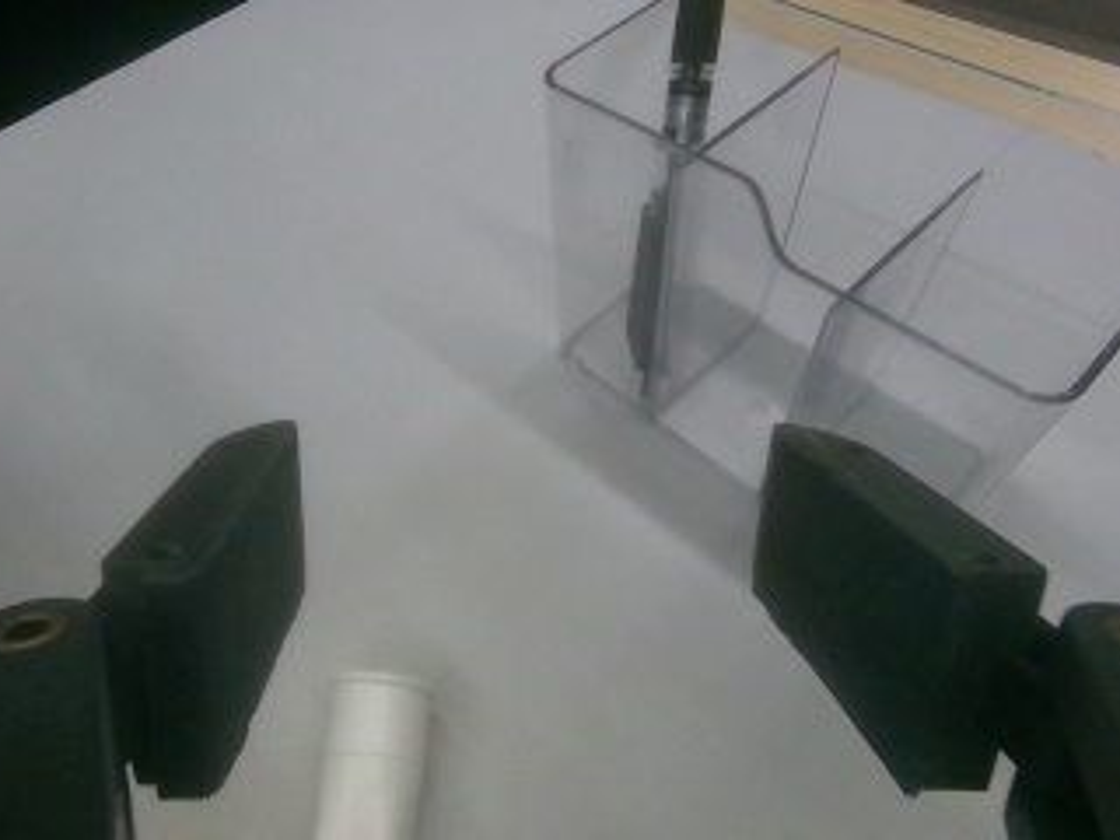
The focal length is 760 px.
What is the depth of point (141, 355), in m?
0.285
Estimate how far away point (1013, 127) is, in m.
0.162
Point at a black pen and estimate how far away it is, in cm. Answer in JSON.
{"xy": [691, 47], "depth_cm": 19.6}
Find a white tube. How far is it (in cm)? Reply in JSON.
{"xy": [376, 722], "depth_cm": 17.6}
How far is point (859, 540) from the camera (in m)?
0.079
